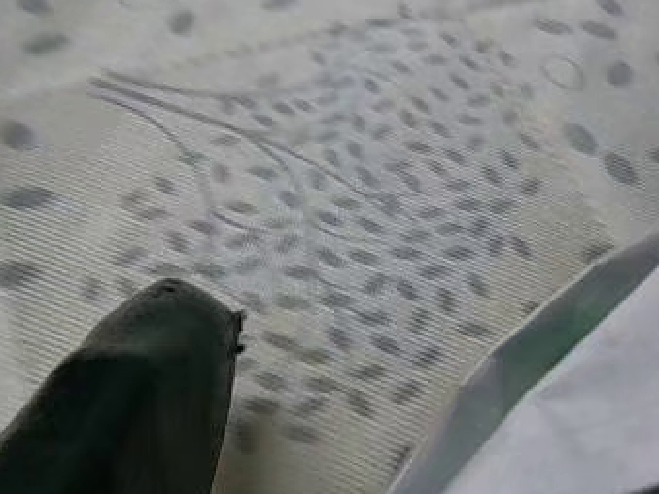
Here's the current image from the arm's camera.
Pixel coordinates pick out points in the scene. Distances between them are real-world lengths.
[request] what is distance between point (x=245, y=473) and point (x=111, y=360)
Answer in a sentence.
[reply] That's roughly 4.1 cm.
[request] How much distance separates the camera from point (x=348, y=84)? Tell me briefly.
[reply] 15.5 cm from the camera.
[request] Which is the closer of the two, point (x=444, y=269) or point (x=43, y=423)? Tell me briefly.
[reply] Point (x=43, y=423), by the look of it.
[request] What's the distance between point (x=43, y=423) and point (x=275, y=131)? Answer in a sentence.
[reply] I'd say 8.9 cm.
